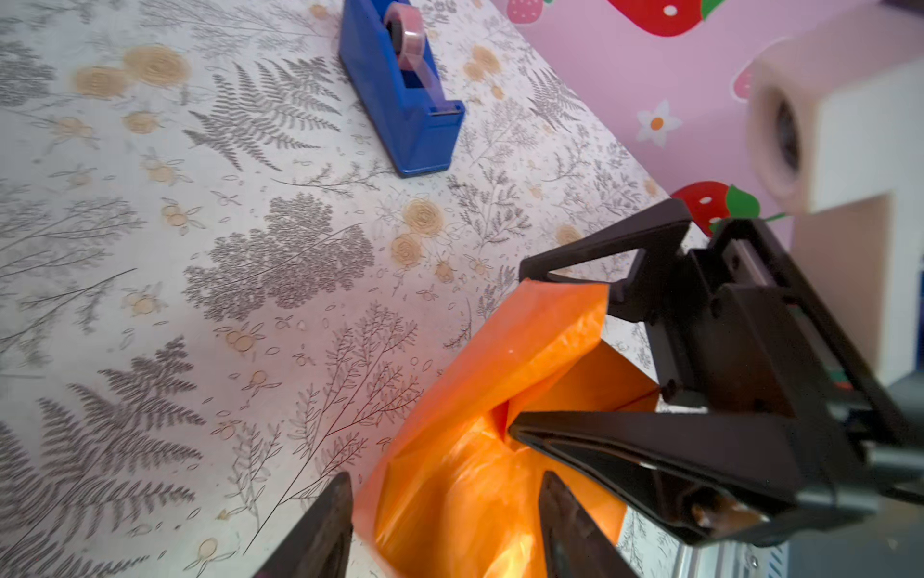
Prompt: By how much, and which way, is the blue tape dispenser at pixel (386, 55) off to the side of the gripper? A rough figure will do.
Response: Probably 5 centimeters to the left.

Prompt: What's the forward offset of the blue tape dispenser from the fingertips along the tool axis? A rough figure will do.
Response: 28 centimeters more.

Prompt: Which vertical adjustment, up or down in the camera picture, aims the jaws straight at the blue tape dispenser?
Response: Move up in the image.

